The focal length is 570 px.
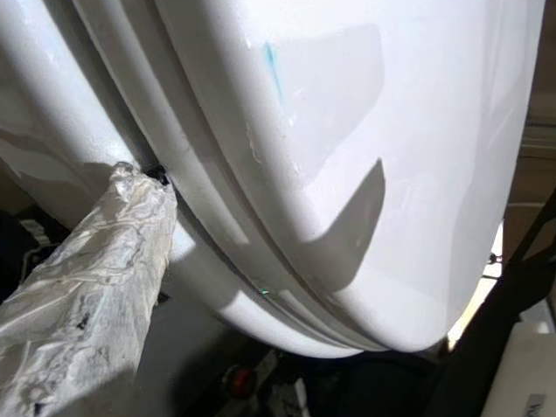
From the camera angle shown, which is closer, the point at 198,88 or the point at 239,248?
the point at 198,88

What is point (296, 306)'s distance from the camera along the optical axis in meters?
0.169

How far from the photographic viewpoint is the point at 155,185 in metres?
0.120

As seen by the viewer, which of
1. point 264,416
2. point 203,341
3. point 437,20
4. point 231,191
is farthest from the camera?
point 264,416

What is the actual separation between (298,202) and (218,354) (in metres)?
0.354

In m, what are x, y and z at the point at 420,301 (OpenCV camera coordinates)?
(0.053, 0.034, 0.207)

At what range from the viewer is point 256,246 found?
14.5cm

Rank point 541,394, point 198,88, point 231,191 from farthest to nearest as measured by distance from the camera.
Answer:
point 541,394 → point 231,191 → point 198,88

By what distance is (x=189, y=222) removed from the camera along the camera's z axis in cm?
14.3

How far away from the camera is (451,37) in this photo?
0.618 feet

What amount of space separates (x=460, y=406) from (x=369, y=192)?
0.872 ft

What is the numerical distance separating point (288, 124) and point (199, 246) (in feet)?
0.165

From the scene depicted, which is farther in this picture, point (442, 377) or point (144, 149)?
point (442, 377)

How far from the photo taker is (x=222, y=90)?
105 mm

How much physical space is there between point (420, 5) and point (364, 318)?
0.309ft

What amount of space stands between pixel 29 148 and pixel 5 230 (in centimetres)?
32.5

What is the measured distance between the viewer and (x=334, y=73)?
124 mm

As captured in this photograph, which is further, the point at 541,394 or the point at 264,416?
the point at 264,416

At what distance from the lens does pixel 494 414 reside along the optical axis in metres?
0.342

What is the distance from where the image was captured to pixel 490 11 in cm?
22.5

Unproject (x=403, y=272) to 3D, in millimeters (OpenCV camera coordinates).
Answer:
(42, 21, 187)

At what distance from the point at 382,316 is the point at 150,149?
0.092 meters

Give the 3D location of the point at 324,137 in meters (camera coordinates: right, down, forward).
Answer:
(0.011, -0.016, 0.125)
